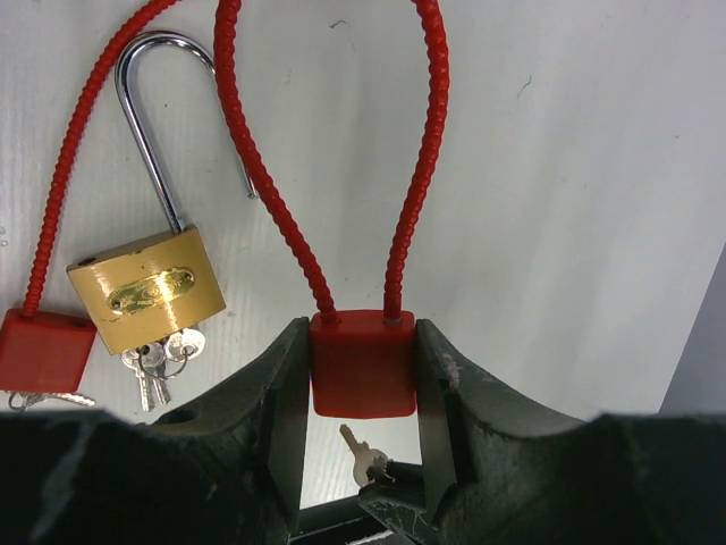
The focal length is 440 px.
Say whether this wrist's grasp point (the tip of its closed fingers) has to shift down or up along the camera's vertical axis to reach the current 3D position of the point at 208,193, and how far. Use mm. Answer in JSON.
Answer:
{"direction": "up", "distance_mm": 57}

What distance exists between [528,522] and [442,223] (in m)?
0.247

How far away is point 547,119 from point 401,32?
13.0 centimetres

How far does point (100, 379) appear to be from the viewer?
217 mm

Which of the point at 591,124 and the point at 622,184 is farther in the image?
the point at 622,184

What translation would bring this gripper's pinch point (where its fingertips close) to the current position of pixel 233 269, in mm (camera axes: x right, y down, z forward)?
(-69, -20, 83)

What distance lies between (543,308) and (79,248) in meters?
0.329

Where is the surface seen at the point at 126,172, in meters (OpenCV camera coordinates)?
(-0.108, -0.044, 0.195)

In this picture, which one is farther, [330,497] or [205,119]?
[330,497]

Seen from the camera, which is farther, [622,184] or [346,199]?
[622,184]

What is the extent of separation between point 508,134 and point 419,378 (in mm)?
221

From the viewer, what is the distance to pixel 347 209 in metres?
0.254

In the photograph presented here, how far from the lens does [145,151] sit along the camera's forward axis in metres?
0.188

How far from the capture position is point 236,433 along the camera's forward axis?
6.3cm

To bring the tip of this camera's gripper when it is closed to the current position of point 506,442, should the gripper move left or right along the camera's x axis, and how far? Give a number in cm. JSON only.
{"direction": "right", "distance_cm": 1.8}

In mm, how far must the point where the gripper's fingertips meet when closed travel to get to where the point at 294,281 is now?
111

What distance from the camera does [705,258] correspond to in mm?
482

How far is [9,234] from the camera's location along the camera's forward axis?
181 mm

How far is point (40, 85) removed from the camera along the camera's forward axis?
17.2 centimetres

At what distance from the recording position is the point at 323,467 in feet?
1.010

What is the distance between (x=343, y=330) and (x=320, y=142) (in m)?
0.134

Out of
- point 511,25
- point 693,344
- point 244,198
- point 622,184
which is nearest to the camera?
point 244,198

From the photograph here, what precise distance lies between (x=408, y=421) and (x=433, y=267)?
123 millimetres

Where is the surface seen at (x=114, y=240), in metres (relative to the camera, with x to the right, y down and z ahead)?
(-0.117, -0.014, 0.201)

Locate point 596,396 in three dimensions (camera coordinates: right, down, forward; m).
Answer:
(0.238, 0.132, 0.462)

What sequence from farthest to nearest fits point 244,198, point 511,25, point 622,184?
1. point 622,184
2. point 511,25
3. point 244,198

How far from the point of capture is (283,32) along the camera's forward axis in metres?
0.208
